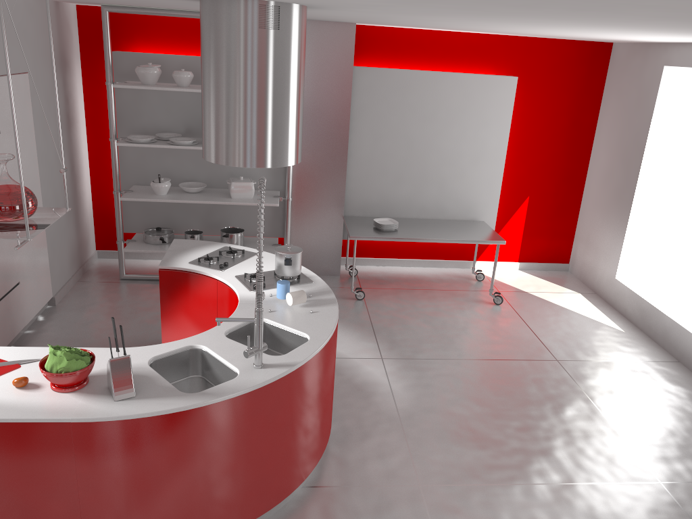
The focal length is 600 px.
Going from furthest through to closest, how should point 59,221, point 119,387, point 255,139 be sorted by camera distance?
1. point 59,221
2. point 255,139
3. point 119,387

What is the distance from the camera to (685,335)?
16.8 ft

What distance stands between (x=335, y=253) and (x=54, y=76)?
424cm

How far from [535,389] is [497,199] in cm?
256

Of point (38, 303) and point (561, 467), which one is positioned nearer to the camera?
point (561, 467)

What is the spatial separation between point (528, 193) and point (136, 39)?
450cm

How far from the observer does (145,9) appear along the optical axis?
528 cm

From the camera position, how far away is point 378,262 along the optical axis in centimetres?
697

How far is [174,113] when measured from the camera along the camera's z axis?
19.5 ft

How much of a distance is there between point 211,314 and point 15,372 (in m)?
1.52

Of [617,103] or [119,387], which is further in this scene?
[617,103]

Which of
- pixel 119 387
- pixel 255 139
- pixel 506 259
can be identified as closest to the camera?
pixel 119 387

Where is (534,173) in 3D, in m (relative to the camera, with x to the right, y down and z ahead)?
(2.14, -0.98, 6.79)

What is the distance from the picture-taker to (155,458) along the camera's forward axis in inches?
103

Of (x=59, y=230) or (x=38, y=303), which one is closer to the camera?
(x=38, y=303)

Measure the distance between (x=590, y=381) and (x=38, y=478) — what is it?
3941mm

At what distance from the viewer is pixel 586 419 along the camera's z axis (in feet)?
14.0

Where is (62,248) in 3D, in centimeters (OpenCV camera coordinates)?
(-266, -10, 562)

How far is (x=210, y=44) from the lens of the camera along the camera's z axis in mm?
3504

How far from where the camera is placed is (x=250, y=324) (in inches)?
136

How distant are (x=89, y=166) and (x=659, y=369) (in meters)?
5.81

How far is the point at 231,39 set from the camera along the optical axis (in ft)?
11.2

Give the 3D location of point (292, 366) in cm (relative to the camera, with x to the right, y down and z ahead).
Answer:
(-27, 53, 297)
